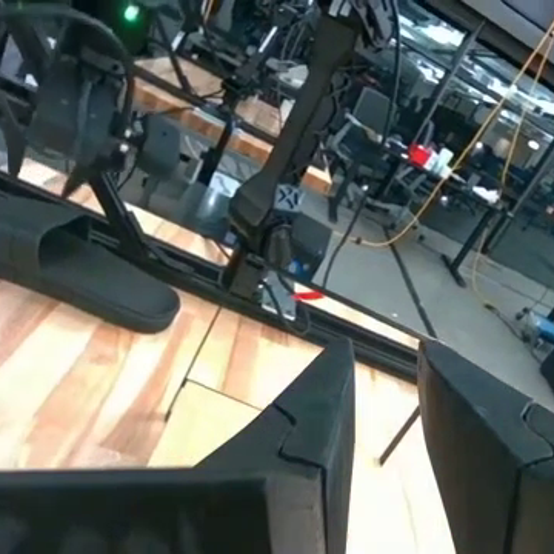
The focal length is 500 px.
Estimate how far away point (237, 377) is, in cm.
55.9
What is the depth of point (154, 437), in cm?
43.1
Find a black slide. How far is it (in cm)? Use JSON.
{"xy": [16, 237], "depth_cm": 48.9}
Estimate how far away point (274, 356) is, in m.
0.63
